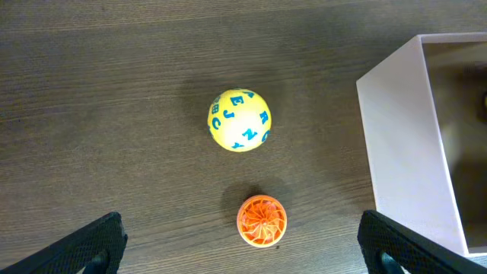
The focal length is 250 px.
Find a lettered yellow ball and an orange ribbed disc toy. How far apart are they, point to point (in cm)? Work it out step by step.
Lettered yellow ball: at (239, 114), depth: about 23.2 cm
Orange ribbed disc toy: at (261, 217), depth: about 25.1 cm
Difference across the image: about 10.5 cm
Depth difference = 25.1 - 23.2 = 1.9 cm
Total distance = sqrt(difference across the image^2 + depth difference^2) = sqrt(10.5^2 + 1.9^2) = 10.7 cm
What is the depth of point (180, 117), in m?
0.292
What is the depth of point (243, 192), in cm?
28.2
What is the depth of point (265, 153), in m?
0.292
